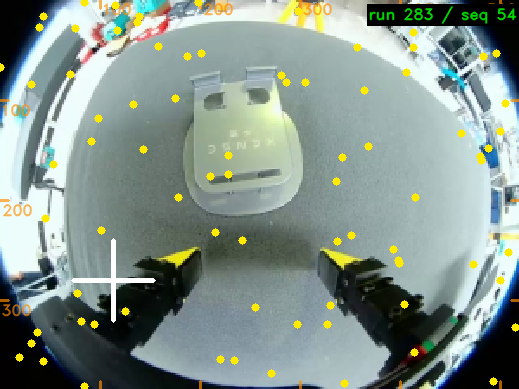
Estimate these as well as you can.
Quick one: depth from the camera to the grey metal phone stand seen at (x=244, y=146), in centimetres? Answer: 9.8
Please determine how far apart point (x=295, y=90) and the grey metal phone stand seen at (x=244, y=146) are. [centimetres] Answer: 7.3
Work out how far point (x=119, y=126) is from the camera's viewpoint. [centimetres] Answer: 11.4
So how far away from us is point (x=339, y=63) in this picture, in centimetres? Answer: 12.9
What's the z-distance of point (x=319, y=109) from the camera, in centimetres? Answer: 12.2
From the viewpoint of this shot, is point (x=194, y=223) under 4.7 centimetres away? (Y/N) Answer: N.
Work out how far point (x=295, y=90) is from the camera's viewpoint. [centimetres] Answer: 12.3
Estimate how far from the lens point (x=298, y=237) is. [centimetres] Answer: 11.4
